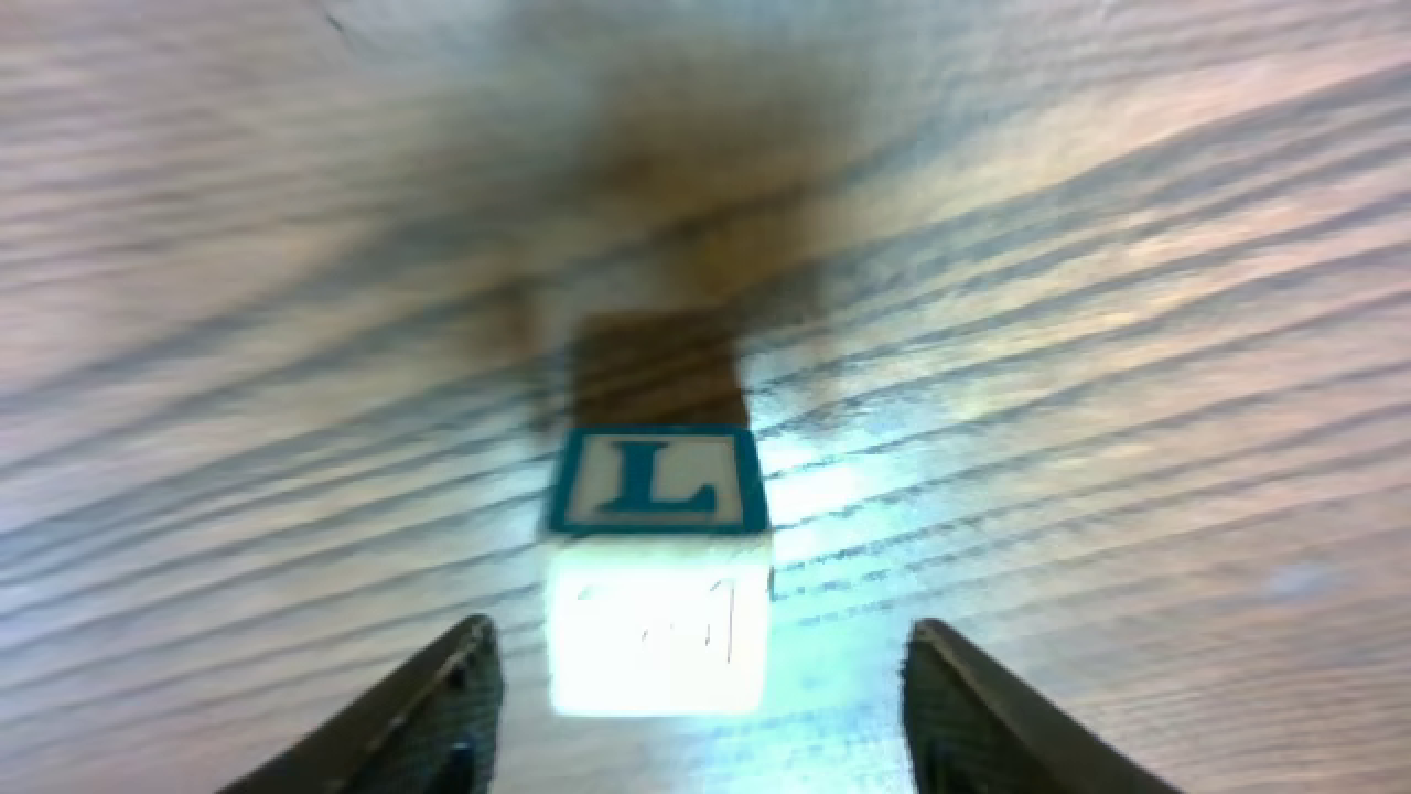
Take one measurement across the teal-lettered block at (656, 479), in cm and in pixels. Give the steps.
Real size ≈ 2.9 cm
Opposite edges: (556, 479), (761, 479)
Size in pixels = 761 - 556 = 205 px
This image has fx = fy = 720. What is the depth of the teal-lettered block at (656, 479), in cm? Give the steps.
Depth = focal length · real size / size in pixels = 720 · 2.9 / 205 = 10.2 cm
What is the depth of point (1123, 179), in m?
0.101
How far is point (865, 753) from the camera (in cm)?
15.0
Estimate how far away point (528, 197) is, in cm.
9.9
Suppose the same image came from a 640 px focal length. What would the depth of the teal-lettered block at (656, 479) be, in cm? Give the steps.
Depth = focal length · real size / size in pixels = 640 · 2.9 / 205 = 9.1 cm
